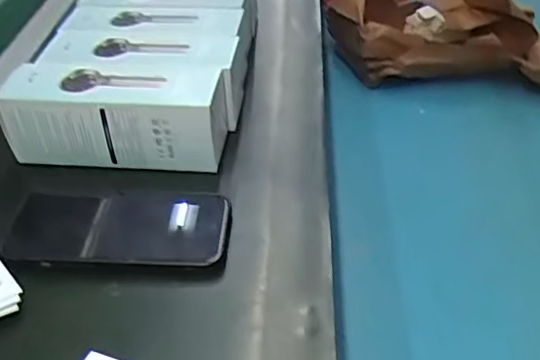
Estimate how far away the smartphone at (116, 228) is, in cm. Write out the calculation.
Opposite edges: (12, 225), (227, 232)
True size across the line of sight ≈ 14.8 cm
Size in pixels = √((227 - 12)² + (232 - 225)²) = 215 px
Focal length ≈ 570 px
Distance = focal length × true size / size in pixels = 570 × 14.8 / 215 = 39.2 cm
